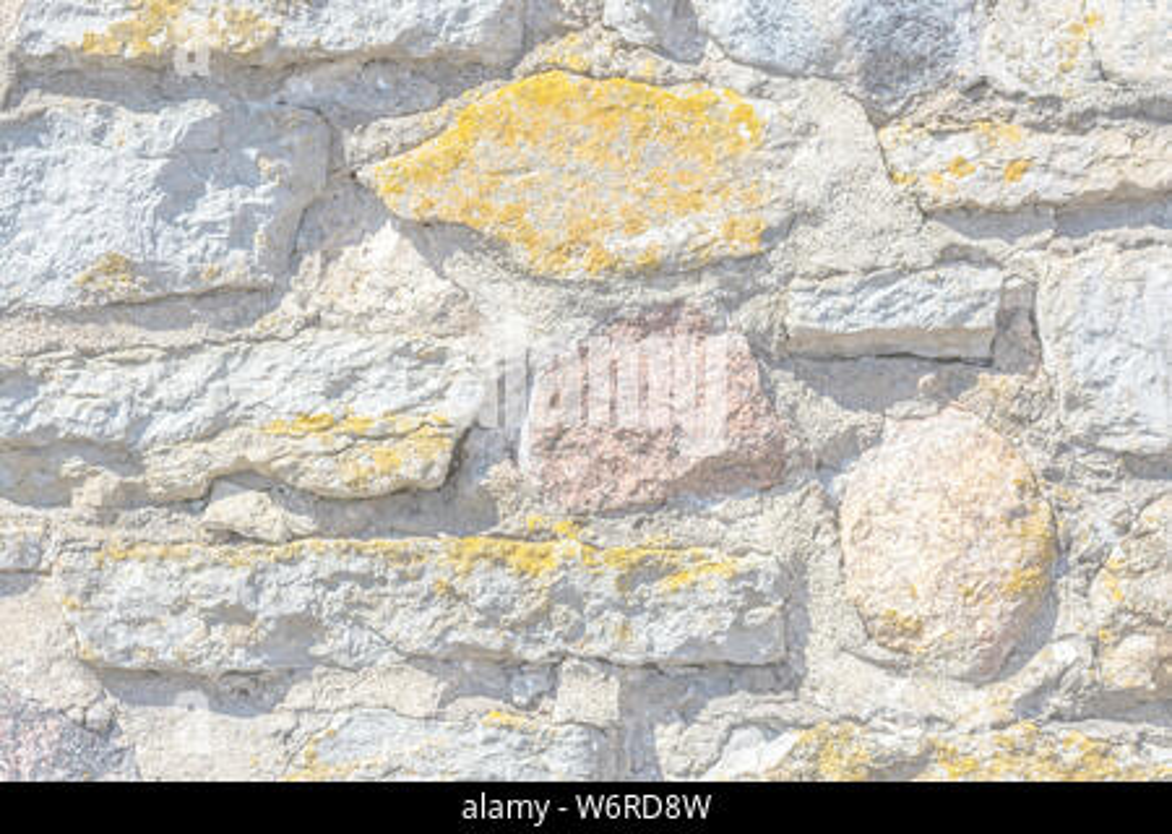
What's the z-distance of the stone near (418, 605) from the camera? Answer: 1.42 meters.
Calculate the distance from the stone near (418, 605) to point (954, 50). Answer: 0.53 meters.
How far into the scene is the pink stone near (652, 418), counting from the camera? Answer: 1.41 meters.
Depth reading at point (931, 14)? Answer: 1.38 meters.
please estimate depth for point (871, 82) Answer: 1.39 meters.
